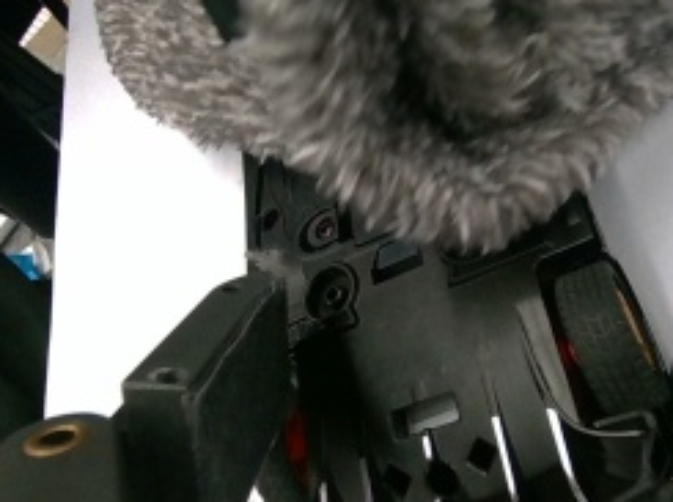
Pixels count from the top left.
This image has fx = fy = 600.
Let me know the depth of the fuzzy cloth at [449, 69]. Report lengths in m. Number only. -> 0.07
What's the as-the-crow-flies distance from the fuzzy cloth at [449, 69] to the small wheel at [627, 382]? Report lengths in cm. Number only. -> 5
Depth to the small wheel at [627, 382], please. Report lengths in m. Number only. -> 0.08
